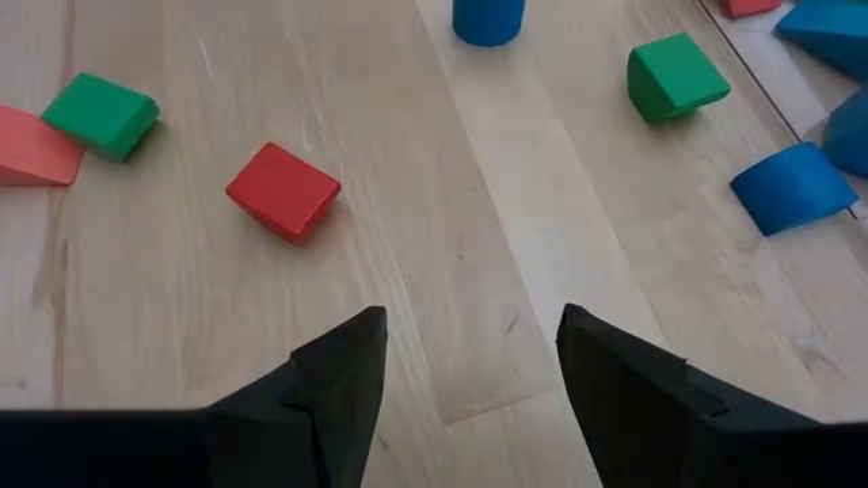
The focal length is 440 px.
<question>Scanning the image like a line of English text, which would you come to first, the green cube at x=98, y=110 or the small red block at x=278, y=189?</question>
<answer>the green cube</answer>
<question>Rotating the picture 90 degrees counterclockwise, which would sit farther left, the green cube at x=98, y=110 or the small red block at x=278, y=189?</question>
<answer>the green cube</answer>
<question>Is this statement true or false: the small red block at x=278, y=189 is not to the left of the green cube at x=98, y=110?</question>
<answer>true</answer>
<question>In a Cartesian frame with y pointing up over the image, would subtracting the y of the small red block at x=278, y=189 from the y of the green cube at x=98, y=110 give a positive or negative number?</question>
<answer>positive</answer>
